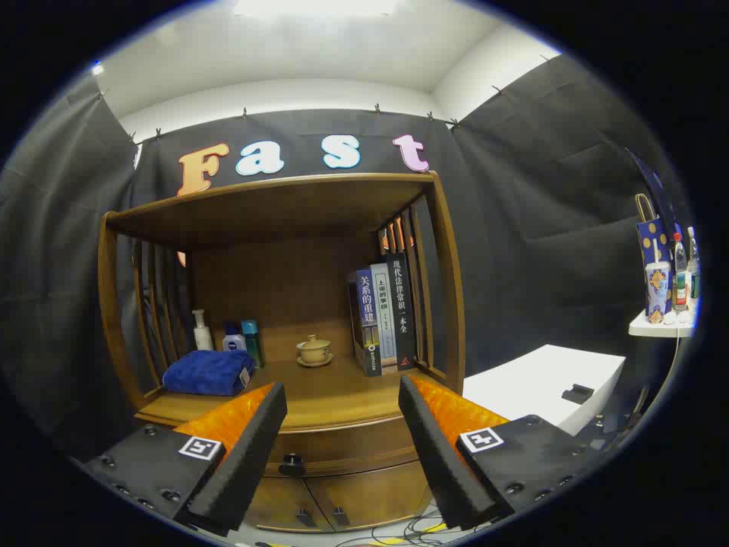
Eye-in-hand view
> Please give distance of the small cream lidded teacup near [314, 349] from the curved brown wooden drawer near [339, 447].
0.31m
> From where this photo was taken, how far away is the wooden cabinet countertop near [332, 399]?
0.39m
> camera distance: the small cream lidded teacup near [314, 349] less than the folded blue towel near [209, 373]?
nope
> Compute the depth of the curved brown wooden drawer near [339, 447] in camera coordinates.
0.29m
